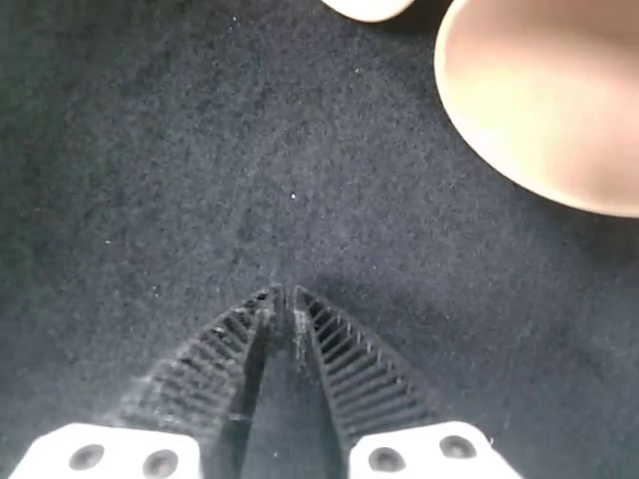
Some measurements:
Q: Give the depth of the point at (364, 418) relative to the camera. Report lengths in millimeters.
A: 82
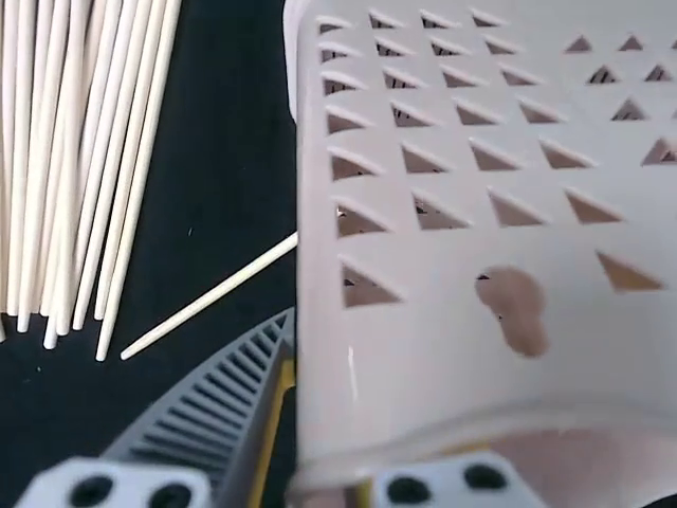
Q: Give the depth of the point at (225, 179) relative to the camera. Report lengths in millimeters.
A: 228
